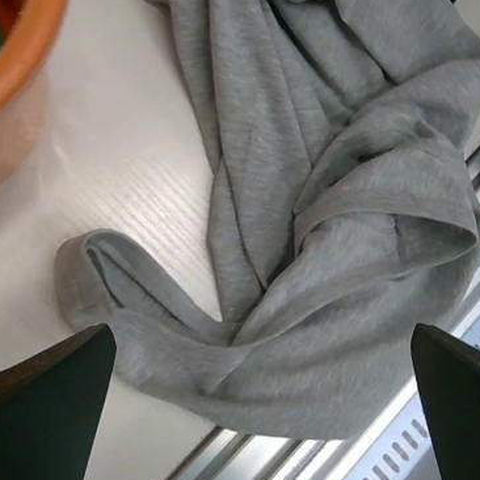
Prompt: State whether the grey cloth at pixel 337,78 appears to the right or left of the fingertips in the image.
Response: Right.

Prompt: Would a 10 cm advance along the gripper axis move the fingertips beyond the level of the grey cloth at pixel 337,78? True or false?
Response: False.

